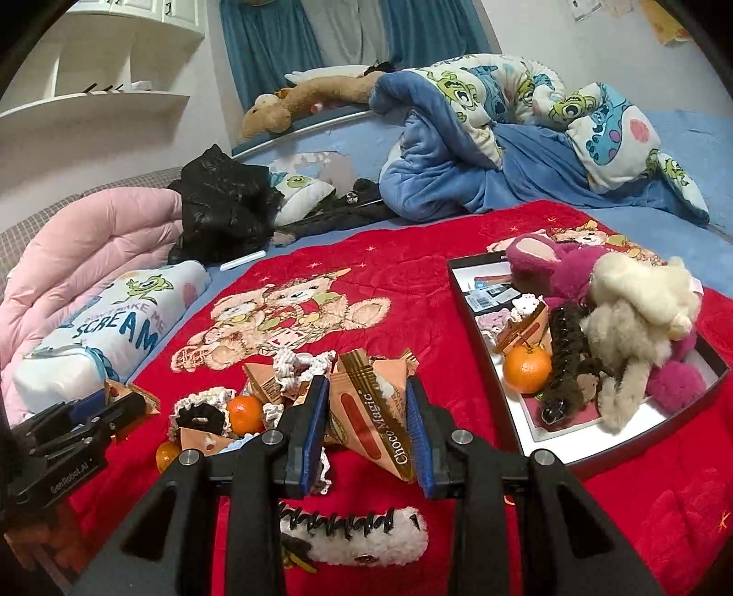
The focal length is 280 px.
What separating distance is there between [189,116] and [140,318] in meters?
1.462

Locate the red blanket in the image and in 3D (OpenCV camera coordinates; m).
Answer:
(412,257), at (0.094, -0.105, 0.540)

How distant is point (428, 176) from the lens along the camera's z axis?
2.537 feet

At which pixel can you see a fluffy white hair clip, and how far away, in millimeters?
(367, 537), 110 millimeters

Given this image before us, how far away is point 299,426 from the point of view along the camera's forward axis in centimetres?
8.5

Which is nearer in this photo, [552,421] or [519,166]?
[552,421]

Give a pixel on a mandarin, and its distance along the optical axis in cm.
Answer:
(527, 369), 17.7 cm

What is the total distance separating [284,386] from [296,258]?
0.495m

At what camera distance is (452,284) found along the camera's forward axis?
35.0 cm

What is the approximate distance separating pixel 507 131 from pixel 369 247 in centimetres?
65.7

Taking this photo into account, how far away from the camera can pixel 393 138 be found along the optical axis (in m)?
1.108

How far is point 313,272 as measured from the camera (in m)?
0.601

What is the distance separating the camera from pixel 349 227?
97.8cm

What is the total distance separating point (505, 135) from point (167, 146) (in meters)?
1.762

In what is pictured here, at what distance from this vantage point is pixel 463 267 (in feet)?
1.219

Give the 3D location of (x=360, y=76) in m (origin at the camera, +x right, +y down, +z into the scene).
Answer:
(-0.023, -1.113, 0.994)

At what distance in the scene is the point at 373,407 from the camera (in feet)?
0.348

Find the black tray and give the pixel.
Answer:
[477, 330]

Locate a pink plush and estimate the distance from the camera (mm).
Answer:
(555,266), 241 mm

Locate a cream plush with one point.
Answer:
(642,312)

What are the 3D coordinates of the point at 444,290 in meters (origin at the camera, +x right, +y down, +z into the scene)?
(0.113, -0.029, 0.391)

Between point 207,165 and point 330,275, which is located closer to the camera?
point 330,275

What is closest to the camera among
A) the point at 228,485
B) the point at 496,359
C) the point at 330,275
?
the point at 228,485
